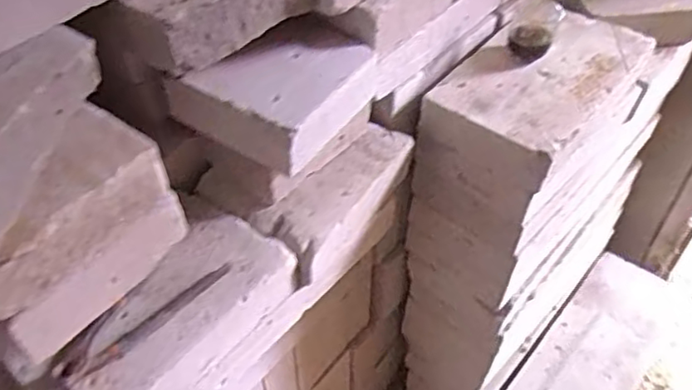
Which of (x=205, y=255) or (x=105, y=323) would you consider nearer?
(x=105, y=323)

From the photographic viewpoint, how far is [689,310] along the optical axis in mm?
1694

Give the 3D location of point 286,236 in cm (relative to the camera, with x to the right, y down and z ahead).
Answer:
(-7.5, 5.0, 75.2)

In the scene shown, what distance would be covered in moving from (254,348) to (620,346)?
3.185 ft

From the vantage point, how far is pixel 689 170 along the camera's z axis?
57.78 inches

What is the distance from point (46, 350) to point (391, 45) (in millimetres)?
534

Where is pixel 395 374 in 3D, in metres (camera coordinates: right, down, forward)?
(0.111, 0.428, 1.524)

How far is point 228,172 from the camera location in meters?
0.777

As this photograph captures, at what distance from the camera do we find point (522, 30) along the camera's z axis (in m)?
0.900

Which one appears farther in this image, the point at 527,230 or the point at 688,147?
the point at 688,147

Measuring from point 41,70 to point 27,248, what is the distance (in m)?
0.156

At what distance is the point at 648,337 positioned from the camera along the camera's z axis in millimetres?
1441

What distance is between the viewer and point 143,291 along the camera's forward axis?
68.5 cm

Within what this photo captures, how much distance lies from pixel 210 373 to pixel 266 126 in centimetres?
28.9

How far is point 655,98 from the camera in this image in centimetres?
120.5

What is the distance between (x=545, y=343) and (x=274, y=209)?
2.943 ft

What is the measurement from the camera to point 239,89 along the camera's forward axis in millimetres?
716

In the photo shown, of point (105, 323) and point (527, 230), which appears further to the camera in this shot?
point (527, 230)

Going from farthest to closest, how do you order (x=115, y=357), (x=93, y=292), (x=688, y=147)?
(x=688, y=147) → (x=115, y=357) → (x=93, y=292)

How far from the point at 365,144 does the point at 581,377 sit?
2.735 ft

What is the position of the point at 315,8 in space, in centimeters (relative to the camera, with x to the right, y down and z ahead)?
(-3.7, -22.0, 71.1)

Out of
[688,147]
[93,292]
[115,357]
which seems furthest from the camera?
[688,147]

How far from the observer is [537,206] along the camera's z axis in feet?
3.032
